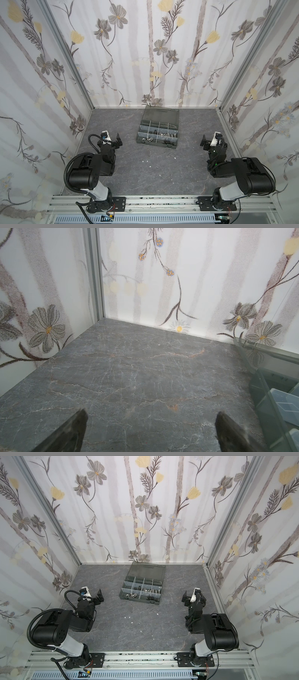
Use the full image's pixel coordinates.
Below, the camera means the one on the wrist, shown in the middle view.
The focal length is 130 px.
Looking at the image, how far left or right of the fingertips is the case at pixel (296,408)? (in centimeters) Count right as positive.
+23.9
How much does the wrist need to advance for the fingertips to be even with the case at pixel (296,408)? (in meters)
0.079
